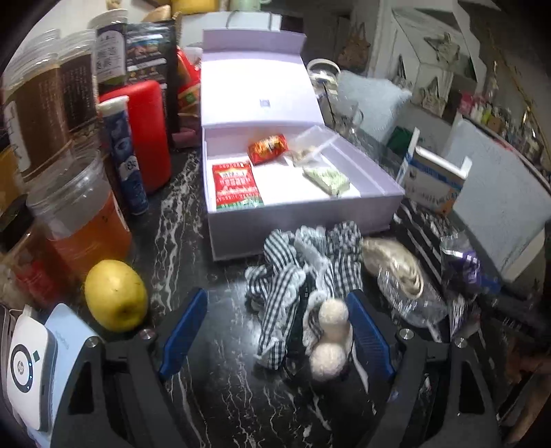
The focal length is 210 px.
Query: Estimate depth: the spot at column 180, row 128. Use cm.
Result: 33.6
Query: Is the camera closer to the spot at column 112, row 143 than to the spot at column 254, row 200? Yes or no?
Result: yes
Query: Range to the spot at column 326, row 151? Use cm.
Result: 36.1
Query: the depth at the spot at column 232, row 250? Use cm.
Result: 19.2
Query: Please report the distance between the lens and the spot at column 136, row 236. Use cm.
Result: 20.4
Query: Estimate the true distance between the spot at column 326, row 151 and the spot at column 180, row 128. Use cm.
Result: 27.9
